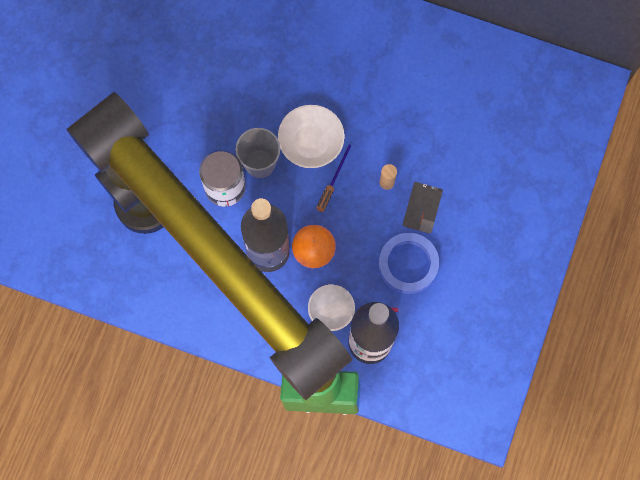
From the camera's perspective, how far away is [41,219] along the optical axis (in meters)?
2.170

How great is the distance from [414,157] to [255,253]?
14.71 inches

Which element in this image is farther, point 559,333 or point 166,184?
point 559,333

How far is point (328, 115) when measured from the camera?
86.22 inches

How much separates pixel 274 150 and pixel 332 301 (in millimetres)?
287

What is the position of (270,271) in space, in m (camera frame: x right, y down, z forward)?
(-0.087, 0.056, 2.146)

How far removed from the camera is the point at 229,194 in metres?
2.103

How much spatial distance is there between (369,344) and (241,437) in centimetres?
84.7

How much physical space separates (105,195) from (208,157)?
0.739 ft

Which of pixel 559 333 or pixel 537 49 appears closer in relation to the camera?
pixel 537 49

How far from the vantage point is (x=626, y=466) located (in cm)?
267.6

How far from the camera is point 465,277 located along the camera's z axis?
7.053ft

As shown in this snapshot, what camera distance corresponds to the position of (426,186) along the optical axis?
218.7 cm

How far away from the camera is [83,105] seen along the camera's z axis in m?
2.220

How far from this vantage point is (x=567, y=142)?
2208mm

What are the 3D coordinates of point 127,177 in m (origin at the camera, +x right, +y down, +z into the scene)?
(-0.276, -0.090, 1.742)
